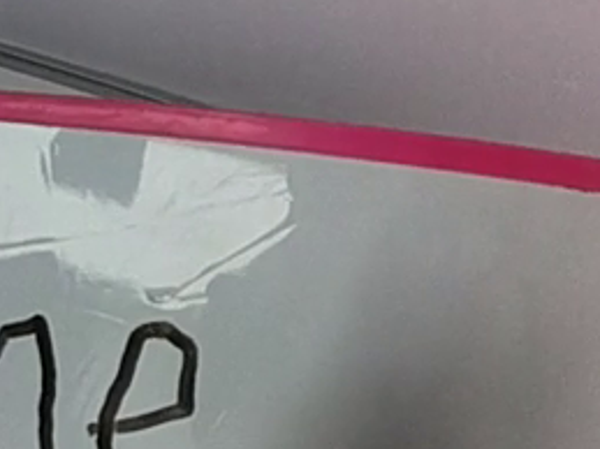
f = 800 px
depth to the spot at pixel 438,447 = 143 mm
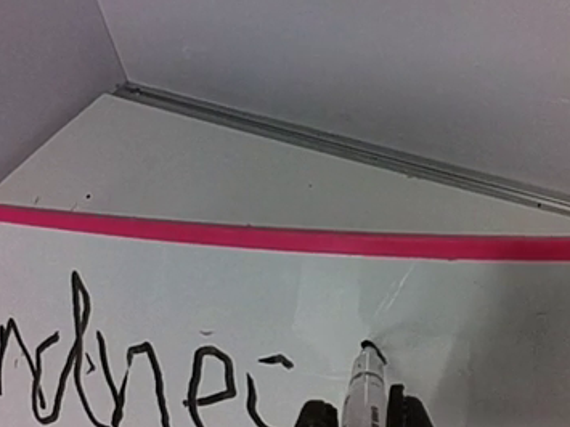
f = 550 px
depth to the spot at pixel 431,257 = 144 mm
